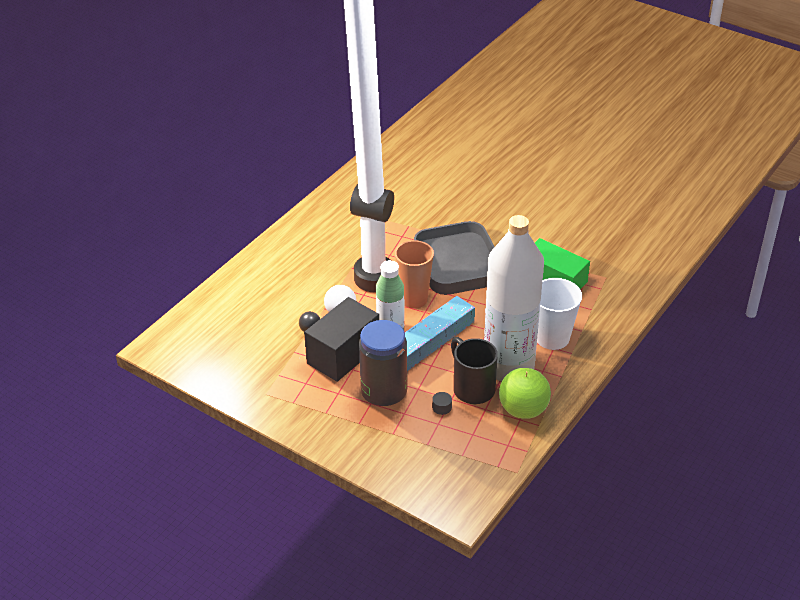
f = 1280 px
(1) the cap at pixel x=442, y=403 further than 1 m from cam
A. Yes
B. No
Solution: A
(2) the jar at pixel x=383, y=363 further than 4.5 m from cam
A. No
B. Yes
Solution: A
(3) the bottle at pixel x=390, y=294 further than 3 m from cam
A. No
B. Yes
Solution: A
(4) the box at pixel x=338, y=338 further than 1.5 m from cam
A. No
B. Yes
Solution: B
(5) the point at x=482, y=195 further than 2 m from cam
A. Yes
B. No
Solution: A
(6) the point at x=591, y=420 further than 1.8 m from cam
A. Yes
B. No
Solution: A
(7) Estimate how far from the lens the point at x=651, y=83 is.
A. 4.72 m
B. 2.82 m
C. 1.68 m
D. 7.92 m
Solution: B
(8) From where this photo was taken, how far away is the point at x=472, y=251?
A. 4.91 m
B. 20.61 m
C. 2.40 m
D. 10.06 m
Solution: C
